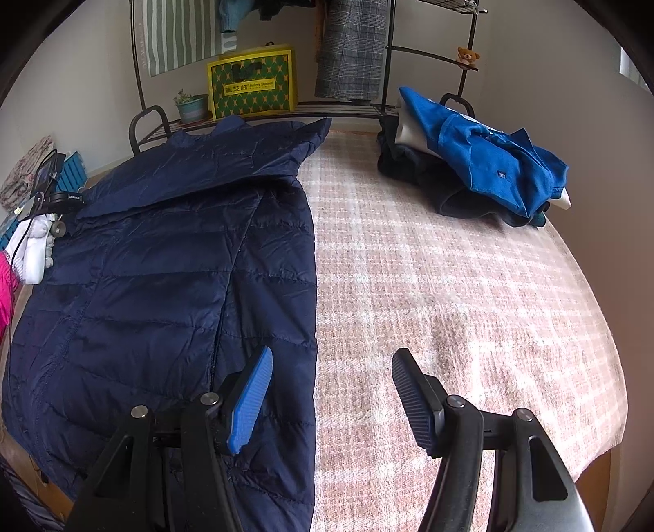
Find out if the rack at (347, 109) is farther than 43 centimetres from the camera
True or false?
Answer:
true
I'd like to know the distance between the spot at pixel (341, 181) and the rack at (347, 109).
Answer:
The straight-line distance between the spot at pixel (341, 181) and the rack at (347, 109) is 80 centimetres.
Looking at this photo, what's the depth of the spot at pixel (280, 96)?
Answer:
The distance from the camera to the spot at pixel (280, 96) is 73 centimetres.
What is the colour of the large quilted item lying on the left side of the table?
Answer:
The large quilted item is navy blue.
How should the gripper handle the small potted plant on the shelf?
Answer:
Grasp the pot gently, keeping it upright.
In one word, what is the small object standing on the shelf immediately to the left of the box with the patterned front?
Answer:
Plant
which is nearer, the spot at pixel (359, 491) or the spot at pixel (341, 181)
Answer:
From the camera's viewpoint, the closer of the spot at pixel (359, 491) and the spot at pixel (341, 181) is the spot at pixel (359, 491).
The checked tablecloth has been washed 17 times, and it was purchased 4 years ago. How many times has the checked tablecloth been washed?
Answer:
17 times
